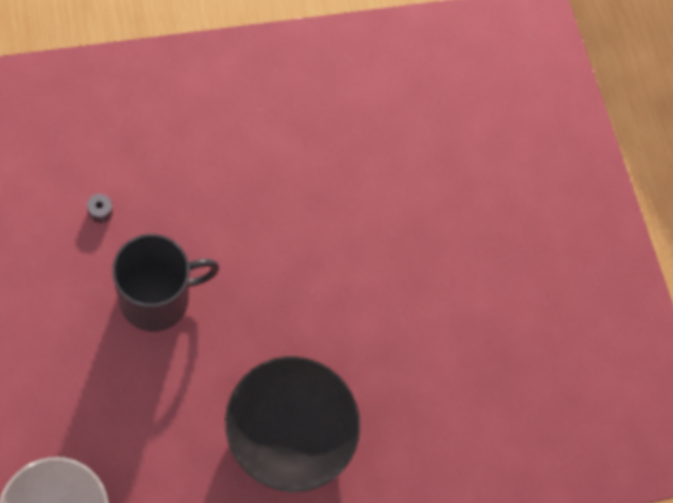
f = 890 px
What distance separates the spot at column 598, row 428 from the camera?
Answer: 109.0 cm
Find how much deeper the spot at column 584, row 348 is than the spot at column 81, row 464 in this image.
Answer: 18.3 cm
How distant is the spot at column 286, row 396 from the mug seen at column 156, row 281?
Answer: 20.7 cm
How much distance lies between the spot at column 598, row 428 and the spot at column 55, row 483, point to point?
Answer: 63.8 cm
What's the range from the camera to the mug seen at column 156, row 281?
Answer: 105.6 cm
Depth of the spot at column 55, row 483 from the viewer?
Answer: 95.7 cm
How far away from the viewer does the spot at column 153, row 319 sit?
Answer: 98.6 cm
